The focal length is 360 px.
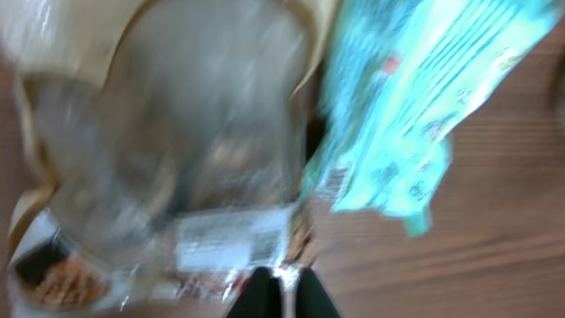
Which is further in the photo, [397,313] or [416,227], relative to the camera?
[397,313]

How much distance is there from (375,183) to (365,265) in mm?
82

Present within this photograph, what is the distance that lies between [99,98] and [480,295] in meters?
0.260

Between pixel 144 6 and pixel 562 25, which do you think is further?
pixel 562 25

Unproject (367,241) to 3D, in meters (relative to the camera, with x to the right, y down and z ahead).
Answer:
(0.050, 0.049, 0.211)

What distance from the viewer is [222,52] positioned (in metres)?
0.139

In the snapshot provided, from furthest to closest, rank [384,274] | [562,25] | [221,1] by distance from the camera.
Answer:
1. [384,274]
2. [562,25]
3. [221,1]

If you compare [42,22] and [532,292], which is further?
[532,292]

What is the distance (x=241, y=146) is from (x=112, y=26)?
0.070 m

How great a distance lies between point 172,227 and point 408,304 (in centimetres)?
17.1

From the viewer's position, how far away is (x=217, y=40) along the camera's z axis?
0.455ft

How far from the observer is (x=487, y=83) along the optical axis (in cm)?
13.6

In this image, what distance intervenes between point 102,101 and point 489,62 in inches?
6.01

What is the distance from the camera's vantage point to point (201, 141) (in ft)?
0.482

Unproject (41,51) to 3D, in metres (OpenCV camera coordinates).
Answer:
(-0.099, -0.044, 0.145)

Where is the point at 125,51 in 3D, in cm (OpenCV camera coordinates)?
(-6.3, -4.3, 14.3)

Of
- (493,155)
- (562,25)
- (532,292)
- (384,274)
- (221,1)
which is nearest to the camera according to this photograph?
(221,1)

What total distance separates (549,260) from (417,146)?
0.518 ft

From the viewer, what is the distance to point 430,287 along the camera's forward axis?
234 mm

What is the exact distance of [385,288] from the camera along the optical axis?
23.1 centimetres

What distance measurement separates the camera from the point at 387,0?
0.123m

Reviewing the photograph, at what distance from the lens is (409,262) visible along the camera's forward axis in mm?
222

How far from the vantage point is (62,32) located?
14.3 centimetres
